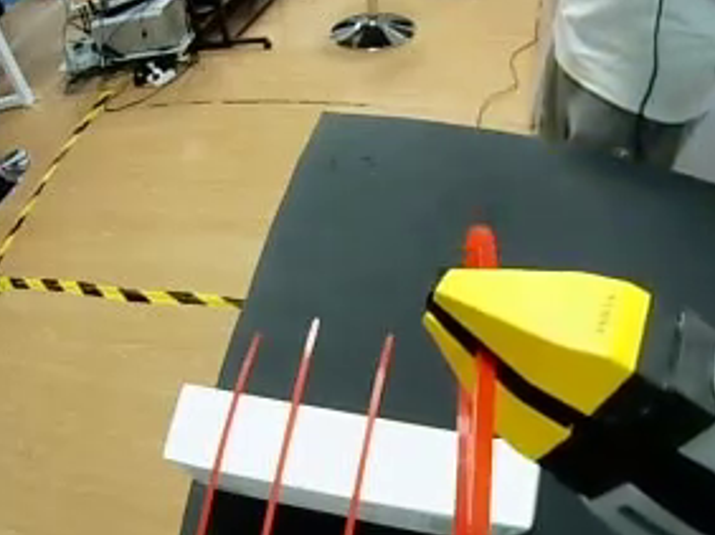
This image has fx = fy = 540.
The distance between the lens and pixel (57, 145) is 212.8 cm.
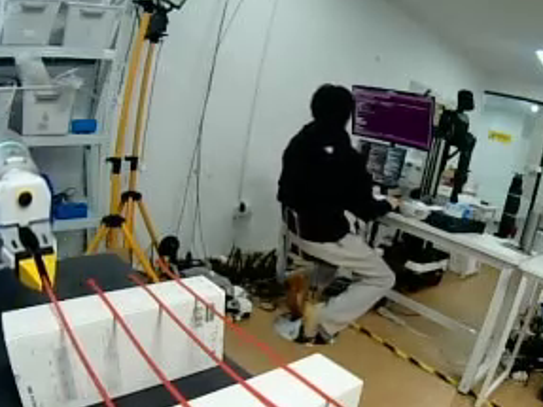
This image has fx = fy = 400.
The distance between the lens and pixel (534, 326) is 235.3 cm.
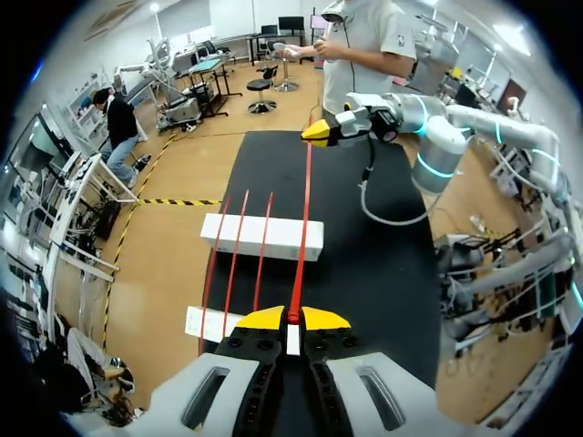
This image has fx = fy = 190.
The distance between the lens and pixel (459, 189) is 161.9 cm.
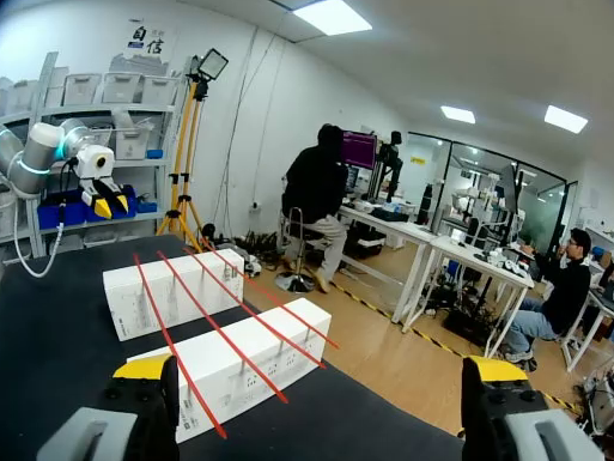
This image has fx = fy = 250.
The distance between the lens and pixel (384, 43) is 219.3 cm.
